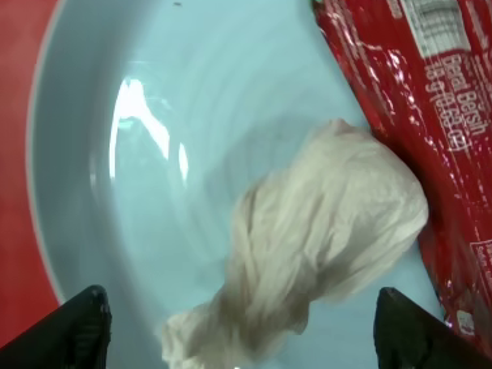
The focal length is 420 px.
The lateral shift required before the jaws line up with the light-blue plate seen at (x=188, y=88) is 17 millimeters left.
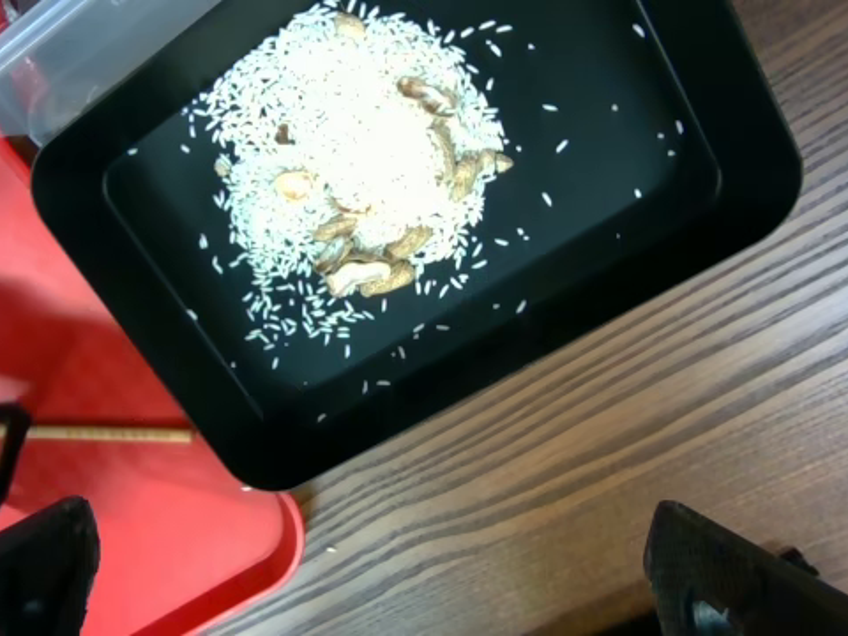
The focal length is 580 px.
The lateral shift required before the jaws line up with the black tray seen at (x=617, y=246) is 112 millimeters right.
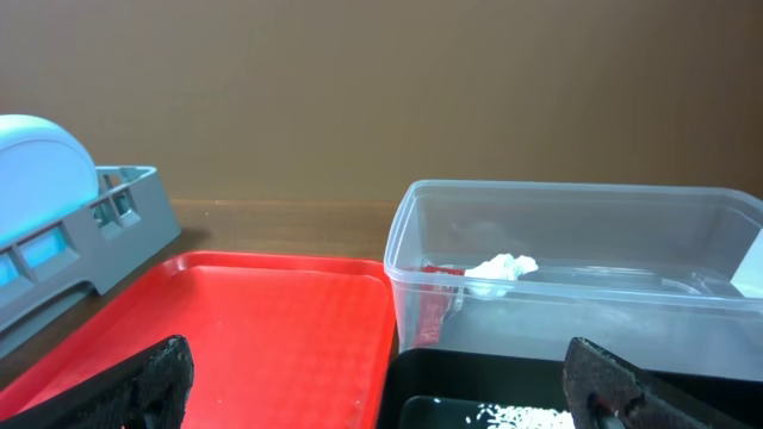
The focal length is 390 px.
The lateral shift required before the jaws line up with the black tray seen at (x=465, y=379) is 65 millimeters right.
